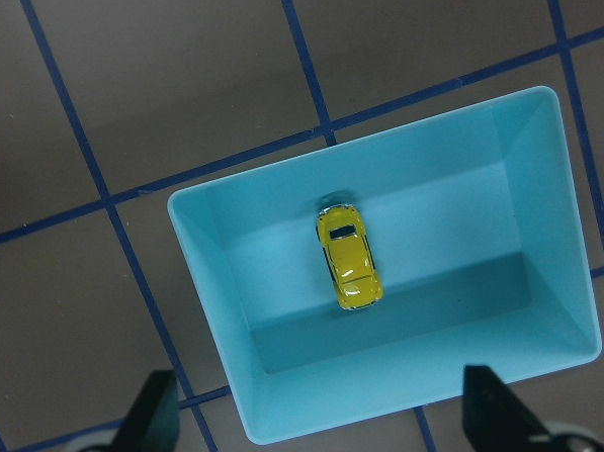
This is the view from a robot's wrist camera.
<question>Does reaching the light-blue tray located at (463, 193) mean moving the hand left or right?
a: right
b: left</question>
<answer>a</answer>
<question>Would the hand remain short of the yellow beetle car following a 20 cm forward move along its axis?
a: No
b: Yes</question>
<answer>b</answer>
<question>Relative to the gripper's current aim, how far over and up or down is the yellow beetle car?
a: right: 4 cm; up: 2 cm
b: left: 4 cm; up: 2 cm</question>
<answer>a</answer>
<question>What's the distance to the light-blue tray from the camera position?
a: 132 cm
b: 48 cm
c: 79 cm</question>
<answer>b</answer>
